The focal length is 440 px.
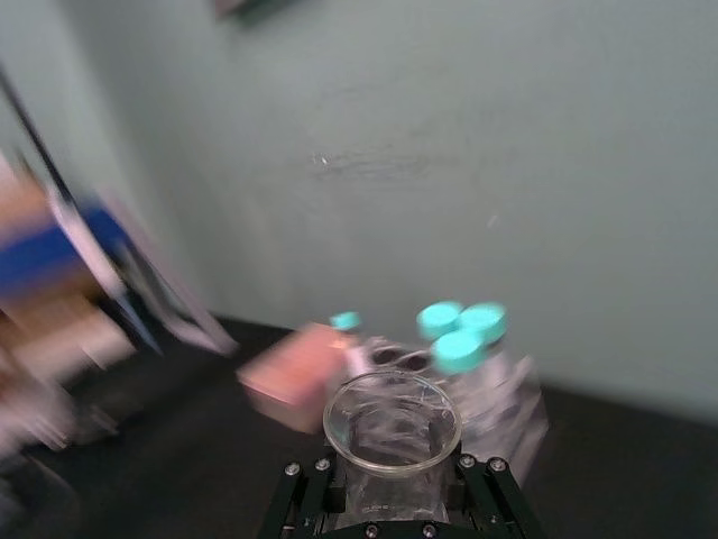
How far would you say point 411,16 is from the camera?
2.069 ft

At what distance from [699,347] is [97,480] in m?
0.788

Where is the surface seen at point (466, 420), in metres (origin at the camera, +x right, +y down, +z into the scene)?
(0.079, 0.110, 0.323)

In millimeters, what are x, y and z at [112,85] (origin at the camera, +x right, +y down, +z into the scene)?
(-696, -523, 1241)

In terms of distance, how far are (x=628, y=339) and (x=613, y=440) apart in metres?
0.378

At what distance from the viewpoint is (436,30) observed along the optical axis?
2.027 ft

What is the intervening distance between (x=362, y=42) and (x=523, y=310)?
20.20 inches

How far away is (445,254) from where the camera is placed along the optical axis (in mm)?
797

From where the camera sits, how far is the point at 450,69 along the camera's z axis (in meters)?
0.632

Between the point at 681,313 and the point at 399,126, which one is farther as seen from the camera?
the point at 399,126

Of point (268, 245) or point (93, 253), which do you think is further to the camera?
point (268, 245)

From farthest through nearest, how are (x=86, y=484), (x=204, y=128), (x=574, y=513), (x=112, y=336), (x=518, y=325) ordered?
(x=112, y=336) → (x=204, y=128) → (x=518, y=325) → (x=86, y=484) → (x=574, y=513)

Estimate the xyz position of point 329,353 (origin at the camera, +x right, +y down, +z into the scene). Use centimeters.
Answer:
(-3.2, 9.2, 49.0)

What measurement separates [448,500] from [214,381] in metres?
0.538

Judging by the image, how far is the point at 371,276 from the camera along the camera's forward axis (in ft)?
3.115

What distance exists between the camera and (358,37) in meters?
0.696

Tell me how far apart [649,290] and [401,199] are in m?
0.410

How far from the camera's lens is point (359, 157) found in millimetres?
814

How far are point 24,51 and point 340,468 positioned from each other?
1933 millimetres

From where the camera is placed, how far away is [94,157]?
5.103 feet

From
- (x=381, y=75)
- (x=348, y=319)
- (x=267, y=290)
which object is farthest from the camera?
(x=267, y=290)

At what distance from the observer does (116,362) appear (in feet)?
2.517

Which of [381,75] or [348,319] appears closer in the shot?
[348,319]
